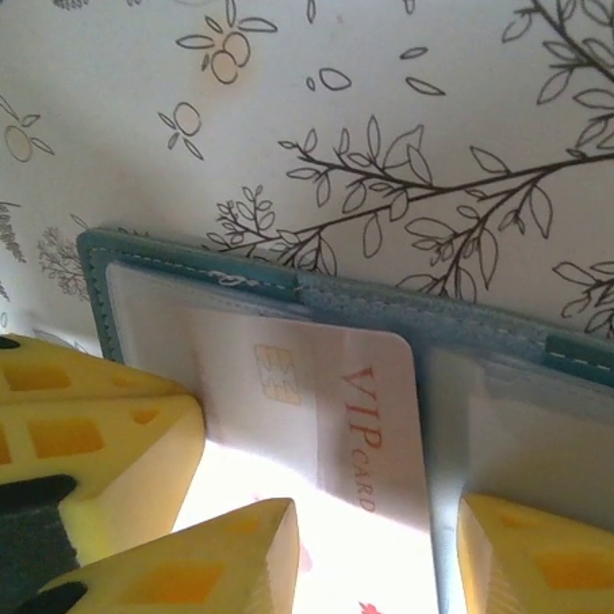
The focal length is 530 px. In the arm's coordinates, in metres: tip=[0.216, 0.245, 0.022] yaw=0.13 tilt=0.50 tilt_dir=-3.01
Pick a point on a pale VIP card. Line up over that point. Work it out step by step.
Pale VIP card: at (311, 407)
Going straight down, the gripper lands at: (392, 499)
Offset right in the image ≈ -0.016 m
Offset up in the image ≈ 0.015 m
Image right, in the arm's axes = (cos(yaw), sin(yaw)) = (cos(0.13), sin(0.13)) = (0.992, 0.130)
Image up, in the arm's axes = (-sin(yaw), cos(yaw)) = (-0.130, 0.992)
Move = offset right × image right + offset up × image up = -0.016 × (0.992, 0.130) + 0.015 × (-0.130, 0.992) = (-0.018, 0.013) m
Goal = tip + move = (0.216, 0.245) + (-0.018, 0.013) = (0.198, 0.258) m
Length of the move = √((-0.018)² + 0.013²) = 0.022 m
Lined up to begin with (within 0.02 m)? 0.022 ≥ 0.02, so no
